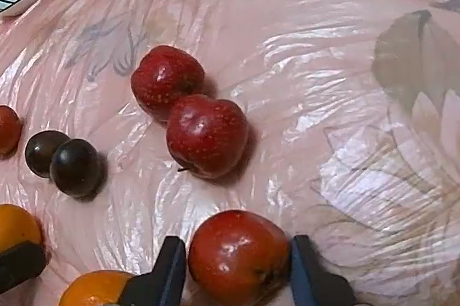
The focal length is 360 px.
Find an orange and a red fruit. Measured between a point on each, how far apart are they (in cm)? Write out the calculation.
Orange: at (6, 225), depth: about 15.2 cm
Red fruit: at (167, 74), depth: about 14.7 cm
Difference across the image: about 11.3 cm
Depth difference = 15.2 - 14.7 = 0.5 cm
Straight-line distance = sqrt(difference across the image^2 + depth difference^2) = sqrt(11.3^2 + 0.5^2) = 11.3 cm
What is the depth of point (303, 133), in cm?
13.4
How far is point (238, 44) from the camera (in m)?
0.170
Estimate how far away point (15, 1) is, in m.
0.346
